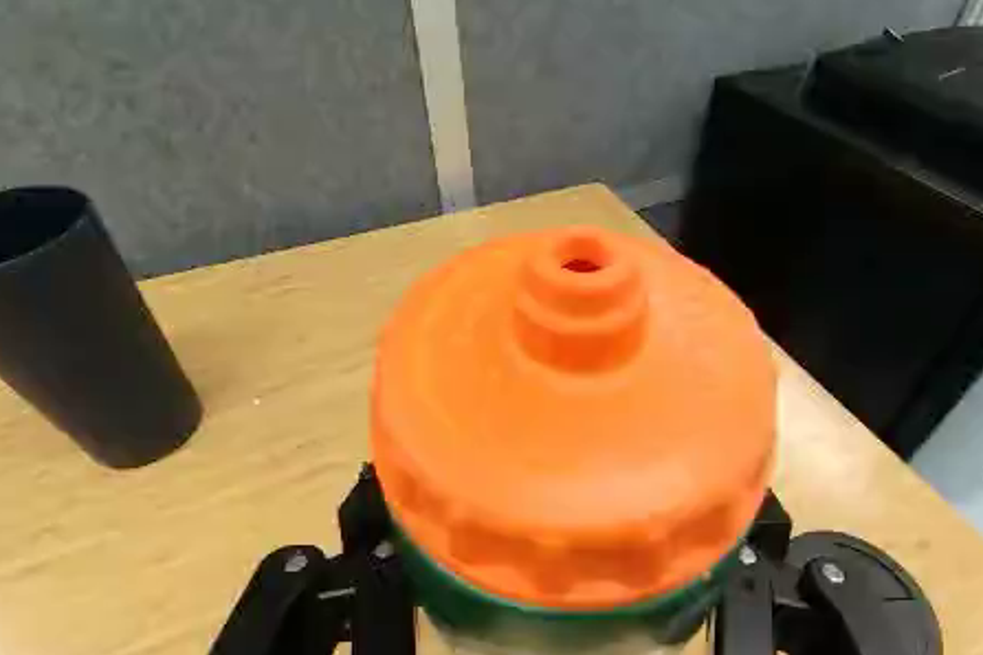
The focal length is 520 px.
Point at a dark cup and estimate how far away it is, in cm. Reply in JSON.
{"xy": [23, 273], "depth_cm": 23.8}
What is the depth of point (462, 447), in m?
0.071
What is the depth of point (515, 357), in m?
0.074
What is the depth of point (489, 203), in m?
0.654
